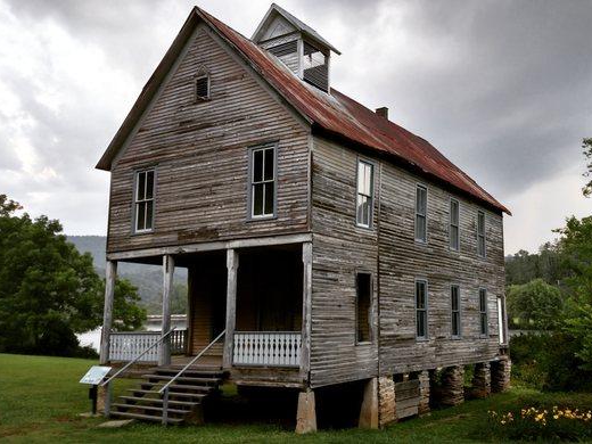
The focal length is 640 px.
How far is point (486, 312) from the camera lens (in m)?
26.7

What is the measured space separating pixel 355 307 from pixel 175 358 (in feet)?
22.5

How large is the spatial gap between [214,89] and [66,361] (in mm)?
24595

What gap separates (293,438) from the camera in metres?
14.5

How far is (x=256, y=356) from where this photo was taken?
1634cm

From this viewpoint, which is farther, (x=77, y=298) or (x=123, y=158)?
(x=77, y=298)

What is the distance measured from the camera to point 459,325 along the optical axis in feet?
79.2

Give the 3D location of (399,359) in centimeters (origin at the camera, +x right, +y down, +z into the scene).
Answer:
(321, 428, 1987)

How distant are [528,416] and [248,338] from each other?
7.32 metres

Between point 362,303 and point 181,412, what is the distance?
264 inches

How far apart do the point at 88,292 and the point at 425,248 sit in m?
35.4

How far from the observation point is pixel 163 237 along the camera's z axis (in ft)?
62.5

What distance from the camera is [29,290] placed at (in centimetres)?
4761

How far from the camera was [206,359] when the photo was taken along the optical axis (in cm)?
2060

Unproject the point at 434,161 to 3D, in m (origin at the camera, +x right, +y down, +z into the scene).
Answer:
(5.99, -2.64, 27.57)

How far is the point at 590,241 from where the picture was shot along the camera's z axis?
4136 cm

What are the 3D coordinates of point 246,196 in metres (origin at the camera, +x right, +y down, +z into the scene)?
(-1.36, -0.70, 17.49)

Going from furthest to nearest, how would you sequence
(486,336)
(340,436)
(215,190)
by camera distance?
(486,336), (215,190), (340,436)

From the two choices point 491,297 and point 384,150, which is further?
point 491,297

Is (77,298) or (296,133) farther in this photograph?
(77,298)

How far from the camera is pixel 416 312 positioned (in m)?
21.0

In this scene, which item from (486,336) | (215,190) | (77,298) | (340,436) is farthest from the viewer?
(77,298)

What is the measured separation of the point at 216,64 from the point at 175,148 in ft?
9.25
